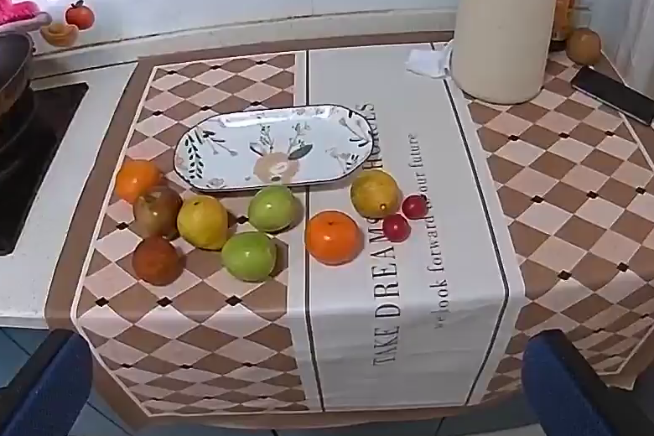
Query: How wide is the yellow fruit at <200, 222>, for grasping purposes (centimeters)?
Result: 6.1 centimeters
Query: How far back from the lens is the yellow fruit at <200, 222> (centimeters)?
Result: 60.6 centimeters
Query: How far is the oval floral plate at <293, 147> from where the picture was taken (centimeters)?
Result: 73.9 centimeters
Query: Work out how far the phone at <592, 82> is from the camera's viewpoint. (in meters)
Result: 0.780 meters
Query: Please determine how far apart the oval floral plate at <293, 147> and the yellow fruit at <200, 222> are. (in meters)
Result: 0.197 meters
